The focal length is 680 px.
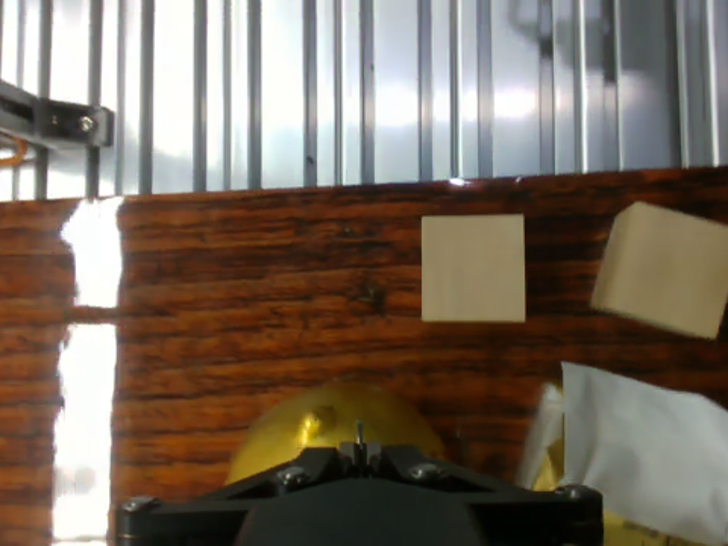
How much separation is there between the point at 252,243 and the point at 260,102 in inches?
3.99

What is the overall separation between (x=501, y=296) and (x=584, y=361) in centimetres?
8.7

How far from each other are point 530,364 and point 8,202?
39.8cm

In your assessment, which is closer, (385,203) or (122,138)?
(385,203)

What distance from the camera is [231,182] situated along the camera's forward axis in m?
0.488

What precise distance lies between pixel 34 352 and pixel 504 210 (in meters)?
0.352

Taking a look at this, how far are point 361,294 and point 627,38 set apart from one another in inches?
9.47

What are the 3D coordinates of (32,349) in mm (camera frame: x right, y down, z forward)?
(-242, 56, 506)

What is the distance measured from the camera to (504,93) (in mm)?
456

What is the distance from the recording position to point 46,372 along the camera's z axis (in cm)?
50.2

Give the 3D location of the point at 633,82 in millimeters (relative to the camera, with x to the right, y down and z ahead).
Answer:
(173, -123, 440)

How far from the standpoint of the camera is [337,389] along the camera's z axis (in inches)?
15.21

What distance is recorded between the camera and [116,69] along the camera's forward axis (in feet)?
1.682

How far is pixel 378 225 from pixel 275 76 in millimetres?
132

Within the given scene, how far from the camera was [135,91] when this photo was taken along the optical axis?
50.8 centimetres

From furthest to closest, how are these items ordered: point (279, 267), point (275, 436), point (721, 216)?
1. point (279, 267)
2. point (721, 216)
3. point (275, 436)

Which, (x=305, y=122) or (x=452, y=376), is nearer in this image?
(x=452, y=376)

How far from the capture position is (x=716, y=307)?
1.195 feet

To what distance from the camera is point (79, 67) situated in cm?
51.9

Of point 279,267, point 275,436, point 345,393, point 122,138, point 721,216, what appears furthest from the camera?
point 122,138

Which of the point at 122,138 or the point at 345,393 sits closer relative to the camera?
the point at 345,393

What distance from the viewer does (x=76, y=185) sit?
20.11 inches

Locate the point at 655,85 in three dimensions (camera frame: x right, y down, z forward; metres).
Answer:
(0.187, -0.120, 0.437)
